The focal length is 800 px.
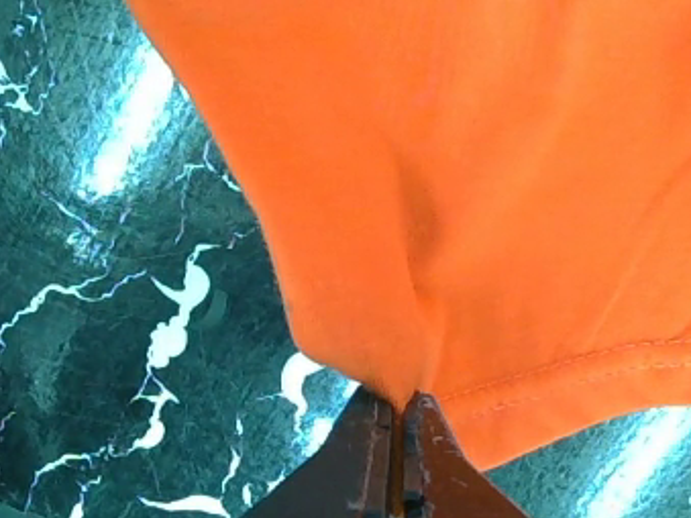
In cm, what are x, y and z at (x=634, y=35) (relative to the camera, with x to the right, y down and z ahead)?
(6.1, -4.7, 16.7)

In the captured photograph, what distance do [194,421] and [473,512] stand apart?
12.9 centimetres

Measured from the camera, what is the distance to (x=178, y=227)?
0.624 feet

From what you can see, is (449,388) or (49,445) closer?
(449,388)

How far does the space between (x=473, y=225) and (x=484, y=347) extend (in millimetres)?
30

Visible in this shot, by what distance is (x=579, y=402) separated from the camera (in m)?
0.186

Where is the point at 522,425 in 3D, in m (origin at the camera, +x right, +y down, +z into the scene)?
(0.043, 0.040, 0.189)

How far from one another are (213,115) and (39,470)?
0.107 metres

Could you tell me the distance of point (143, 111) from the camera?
0.184 meters

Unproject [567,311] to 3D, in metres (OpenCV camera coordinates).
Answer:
(0.052, 0.012, 0.181)

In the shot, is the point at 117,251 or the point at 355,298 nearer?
the point at 355,298

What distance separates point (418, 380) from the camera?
16.6 cm

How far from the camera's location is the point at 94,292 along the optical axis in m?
0.196

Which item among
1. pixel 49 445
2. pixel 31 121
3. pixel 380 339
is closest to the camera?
pixel 380 339

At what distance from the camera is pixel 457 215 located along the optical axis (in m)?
0.175

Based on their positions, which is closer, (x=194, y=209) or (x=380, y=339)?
(x=380, y=339)

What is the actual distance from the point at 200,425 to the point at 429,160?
0.090 m

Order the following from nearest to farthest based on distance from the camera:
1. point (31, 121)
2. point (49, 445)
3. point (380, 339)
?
point (380, 339), point (31, 121), point (49, 445)

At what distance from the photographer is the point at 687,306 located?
0.179m

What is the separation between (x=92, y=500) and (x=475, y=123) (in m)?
0.138

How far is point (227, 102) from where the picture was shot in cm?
16.9

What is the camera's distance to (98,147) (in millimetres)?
186

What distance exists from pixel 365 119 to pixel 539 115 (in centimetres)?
3.7
